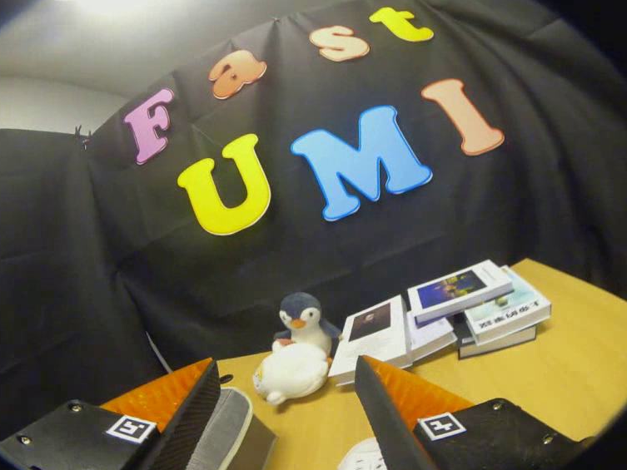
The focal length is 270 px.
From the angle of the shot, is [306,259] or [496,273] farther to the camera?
[306,259]

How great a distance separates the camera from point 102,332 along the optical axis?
0.774 metres

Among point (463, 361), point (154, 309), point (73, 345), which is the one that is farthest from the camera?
point (154, 309)

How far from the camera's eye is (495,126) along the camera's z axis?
0.677 m

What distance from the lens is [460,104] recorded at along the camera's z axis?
69.6 centimetres

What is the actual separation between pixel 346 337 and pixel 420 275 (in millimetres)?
328

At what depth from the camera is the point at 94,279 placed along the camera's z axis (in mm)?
849

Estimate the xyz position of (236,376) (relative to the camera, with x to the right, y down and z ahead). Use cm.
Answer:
(-22.5, 49.0, 69.9)

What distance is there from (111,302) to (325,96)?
48.06 inches

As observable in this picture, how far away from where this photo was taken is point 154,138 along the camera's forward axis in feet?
3.020

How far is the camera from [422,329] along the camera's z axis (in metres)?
0.527

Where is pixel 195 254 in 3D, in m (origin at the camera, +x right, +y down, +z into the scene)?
(-0.423, 0.074, 0.915)

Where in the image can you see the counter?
(580,369)

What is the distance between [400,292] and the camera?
2.602 ft

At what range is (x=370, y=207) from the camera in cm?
79.2

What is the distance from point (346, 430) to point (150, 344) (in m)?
1.009

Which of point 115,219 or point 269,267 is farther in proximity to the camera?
point 115,219

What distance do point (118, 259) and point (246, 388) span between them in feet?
2.834
